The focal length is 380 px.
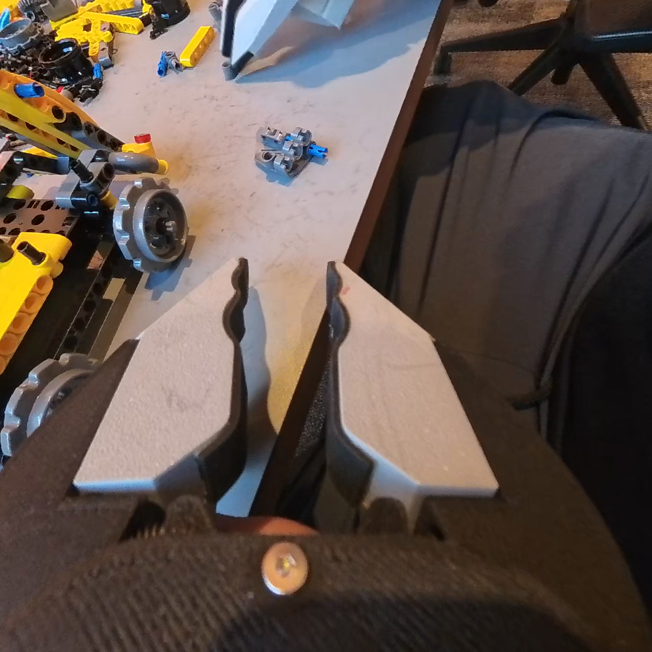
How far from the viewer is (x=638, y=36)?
0.848ft

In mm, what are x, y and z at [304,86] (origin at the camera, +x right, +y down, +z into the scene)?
(-14, -142, 216)

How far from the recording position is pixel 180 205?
0.162 meters

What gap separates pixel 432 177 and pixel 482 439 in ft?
0.844

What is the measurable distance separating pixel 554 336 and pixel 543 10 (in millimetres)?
1511

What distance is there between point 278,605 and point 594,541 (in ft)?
0.155

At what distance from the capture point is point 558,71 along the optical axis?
40.14 inches

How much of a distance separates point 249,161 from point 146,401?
0.519ft

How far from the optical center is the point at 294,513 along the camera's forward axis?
0.511ft

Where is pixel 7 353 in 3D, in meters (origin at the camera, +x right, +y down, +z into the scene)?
(-0.109, 0.009, 0.121)

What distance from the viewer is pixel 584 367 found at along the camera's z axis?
0.208m

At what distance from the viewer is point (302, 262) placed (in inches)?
6.47

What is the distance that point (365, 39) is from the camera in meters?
0.228

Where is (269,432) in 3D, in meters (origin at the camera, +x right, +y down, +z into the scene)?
(-0.021, 0.037, 0.136)

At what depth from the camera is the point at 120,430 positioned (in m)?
0.070

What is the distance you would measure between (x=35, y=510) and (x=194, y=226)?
147 millimetres

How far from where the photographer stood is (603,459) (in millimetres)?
182
